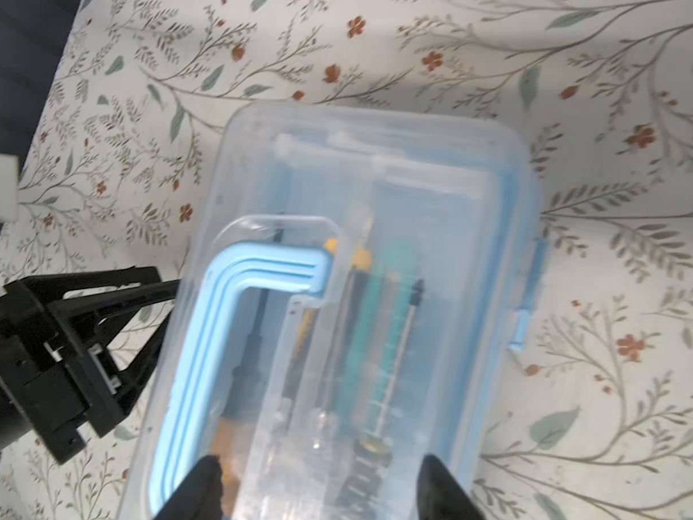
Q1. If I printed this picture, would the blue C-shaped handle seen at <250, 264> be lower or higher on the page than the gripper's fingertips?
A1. Higher.

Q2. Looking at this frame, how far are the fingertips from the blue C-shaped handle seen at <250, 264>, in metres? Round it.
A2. 0.09 m.

